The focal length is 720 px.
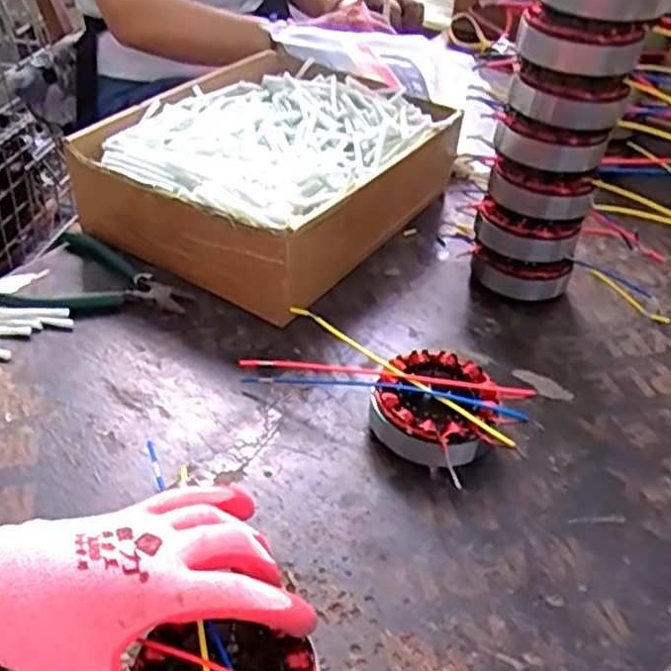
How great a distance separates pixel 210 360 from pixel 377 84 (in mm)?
388

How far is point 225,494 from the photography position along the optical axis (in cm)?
38.0

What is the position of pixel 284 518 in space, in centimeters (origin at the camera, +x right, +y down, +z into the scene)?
(-3.2, 11.5, 44.3)

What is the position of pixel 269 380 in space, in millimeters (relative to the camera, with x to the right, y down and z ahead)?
(-49, 33, 527)

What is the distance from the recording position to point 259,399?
0.519 metres

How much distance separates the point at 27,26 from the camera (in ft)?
4.281

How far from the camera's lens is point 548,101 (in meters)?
0.540

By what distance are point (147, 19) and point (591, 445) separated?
2.589 feet

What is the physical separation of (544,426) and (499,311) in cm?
14.0

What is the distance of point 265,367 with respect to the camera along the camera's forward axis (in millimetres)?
525

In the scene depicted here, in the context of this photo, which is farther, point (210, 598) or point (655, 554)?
point (655, 554)

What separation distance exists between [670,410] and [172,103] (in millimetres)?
518

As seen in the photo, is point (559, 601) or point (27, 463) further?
point (27, 463)

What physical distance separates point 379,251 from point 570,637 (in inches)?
15.33

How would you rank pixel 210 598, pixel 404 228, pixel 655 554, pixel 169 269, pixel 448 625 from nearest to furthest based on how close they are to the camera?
pixel 210 598, pixel 448 625, pixel 655 554, pixel 169 269, pixel 404 228

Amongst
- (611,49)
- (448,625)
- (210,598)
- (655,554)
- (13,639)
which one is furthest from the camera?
(611,49)

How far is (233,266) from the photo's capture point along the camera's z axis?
0.593m

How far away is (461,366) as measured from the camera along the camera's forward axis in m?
0.515

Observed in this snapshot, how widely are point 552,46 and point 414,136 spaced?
0.178 meters

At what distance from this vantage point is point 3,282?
0.606 meters

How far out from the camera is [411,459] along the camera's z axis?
0.479m

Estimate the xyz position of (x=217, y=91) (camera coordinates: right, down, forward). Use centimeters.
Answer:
(-12.0, -24.6, 73.0)

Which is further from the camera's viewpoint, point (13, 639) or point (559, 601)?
point (559, 601)
